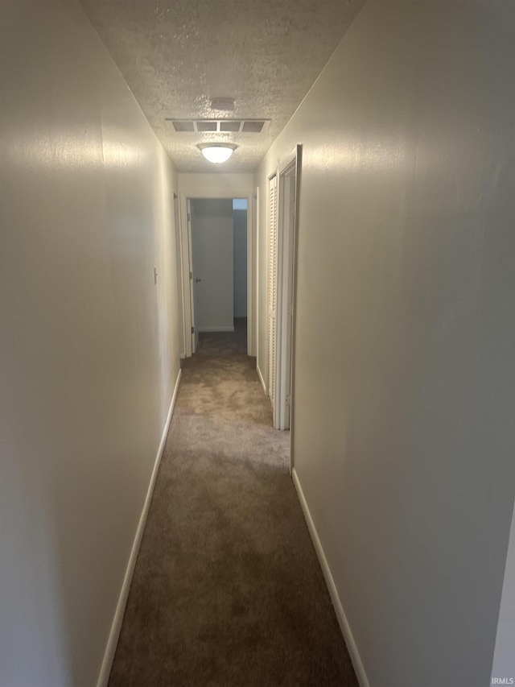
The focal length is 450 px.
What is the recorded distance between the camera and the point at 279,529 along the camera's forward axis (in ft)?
8.32

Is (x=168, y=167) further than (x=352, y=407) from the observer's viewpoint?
Yes

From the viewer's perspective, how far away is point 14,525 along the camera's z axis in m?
0.94

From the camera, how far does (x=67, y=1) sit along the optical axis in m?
1.32

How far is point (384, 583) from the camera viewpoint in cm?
140

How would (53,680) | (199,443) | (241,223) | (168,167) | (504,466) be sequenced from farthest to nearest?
(241,223)
(168,167)
(199,443)
(53,680)
(504,466)

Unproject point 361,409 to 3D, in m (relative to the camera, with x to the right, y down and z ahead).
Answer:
(0.37, 0.23, 1.60)

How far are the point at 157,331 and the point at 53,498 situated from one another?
2.18 metres

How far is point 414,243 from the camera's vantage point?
1.14 m

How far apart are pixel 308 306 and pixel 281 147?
4.83ft

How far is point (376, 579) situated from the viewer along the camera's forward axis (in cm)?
147

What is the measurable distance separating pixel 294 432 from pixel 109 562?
4.97 ft

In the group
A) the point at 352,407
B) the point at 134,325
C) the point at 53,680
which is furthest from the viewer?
the point at 134,325

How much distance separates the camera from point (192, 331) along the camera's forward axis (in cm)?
606

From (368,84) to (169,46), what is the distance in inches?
32.9

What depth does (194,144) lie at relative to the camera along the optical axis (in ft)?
12.0

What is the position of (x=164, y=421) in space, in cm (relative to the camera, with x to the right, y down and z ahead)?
(-74, 62, 359)

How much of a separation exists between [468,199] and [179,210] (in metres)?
4.88

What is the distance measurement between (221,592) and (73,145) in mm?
1934

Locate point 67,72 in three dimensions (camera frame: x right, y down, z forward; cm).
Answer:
(-56, -80, 133)

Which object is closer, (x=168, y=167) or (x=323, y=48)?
(x=323, y=48)

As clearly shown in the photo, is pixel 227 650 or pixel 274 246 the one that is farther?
pixel 274 246

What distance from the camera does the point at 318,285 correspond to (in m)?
2.25
